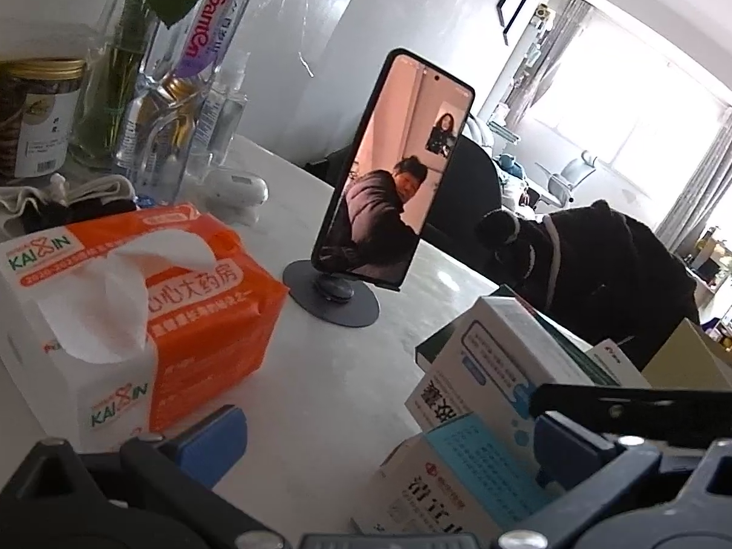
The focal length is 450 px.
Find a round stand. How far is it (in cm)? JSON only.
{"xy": [335, 300], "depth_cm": 35.3}
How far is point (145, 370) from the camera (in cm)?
14.9
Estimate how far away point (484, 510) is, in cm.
14.7
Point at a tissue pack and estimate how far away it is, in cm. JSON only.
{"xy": [127, 321], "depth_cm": 14.1}
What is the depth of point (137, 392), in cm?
15.1
